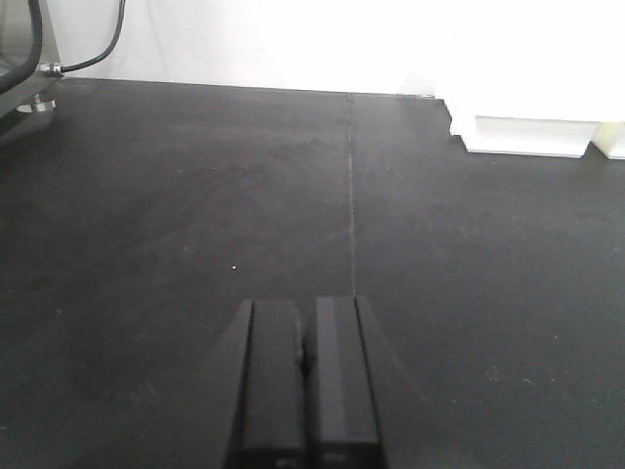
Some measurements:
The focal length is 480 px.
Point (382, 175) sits 50.6 cm from the camera.
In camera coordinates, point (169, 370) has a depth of 28.8 cm.
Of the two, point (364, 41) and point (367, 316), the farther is point (364, 41).
